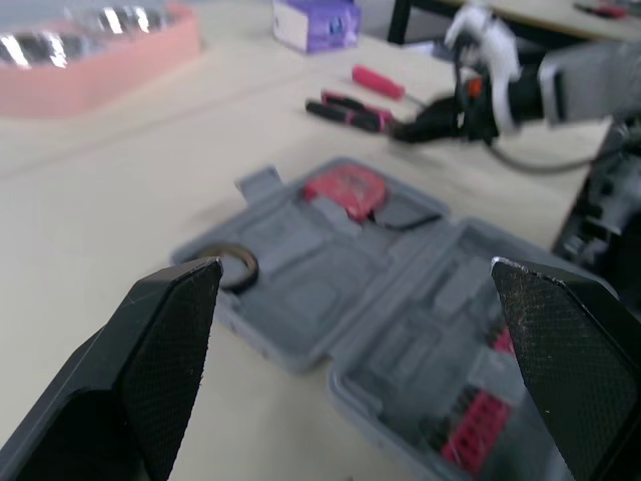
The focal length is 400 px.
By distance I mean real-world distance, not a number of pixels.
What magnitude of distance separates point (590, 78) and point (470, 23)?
106 mm

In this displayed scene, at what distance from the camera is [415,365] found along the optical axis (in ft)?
0.758

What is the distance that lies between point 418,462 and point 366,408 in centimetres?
3.3

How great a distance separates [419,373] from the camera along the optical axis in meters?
0.228

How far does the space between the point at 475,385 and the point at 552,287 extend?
16.2cm

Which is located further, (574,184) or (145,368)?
(574,184)

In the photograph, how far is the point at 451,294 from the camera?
0.881ft

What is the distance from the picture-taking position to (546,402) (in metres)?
0.079

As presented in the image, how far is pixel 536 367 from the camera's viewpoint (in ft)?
0.274

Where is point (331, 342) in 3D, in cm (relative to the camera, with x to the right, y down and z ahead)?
(0.5, 6.1, 22.9)

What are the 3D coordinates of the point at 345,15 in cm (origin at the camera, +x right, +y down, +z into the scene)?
(3.7, -36.0, 63.7)

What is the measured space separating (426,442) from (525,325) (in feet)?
0.451

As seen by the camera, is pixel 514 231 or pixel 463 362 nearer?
pixel 463 362

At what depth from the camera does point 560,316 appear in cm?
7.5

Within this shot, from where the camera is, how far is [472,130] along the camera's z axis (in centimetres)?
36.8

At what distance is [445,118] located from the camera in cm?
37.9

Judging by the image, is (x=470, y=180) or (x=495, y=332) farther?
(x=470, y=180)

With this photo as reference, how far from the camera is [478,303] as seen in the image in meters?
0.270

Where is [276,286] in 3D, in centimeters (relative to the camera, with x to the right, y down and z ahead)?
(-3.0, 3.2, 26.3)

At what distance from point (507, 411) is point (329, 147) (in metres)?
0.302

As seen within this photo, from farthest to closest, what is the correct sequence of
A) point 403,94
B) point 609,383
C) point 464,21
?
point 403,94
point 464,21
point 609,383

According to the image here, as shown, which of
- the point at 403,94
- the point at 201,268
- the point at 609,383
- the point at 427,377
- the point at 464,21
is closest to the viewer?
the point at 609,383

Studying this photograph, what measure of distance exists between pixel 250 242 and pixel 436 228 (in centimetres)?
14.6
